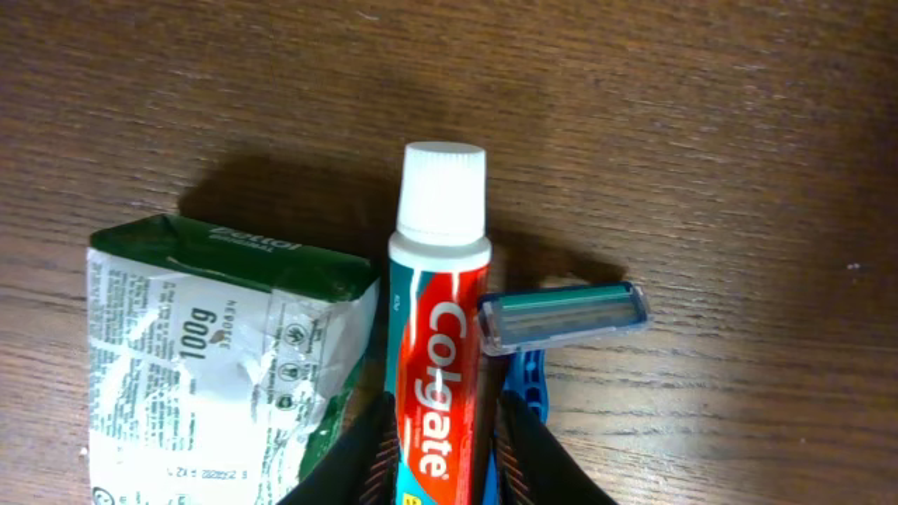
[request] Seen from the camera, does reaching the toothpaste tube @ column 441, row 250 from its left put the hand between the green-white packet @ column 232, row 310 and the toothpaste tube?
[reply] yes
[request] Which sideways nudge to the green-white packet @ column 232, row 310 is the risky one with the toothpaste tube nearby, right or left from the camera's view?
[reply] right
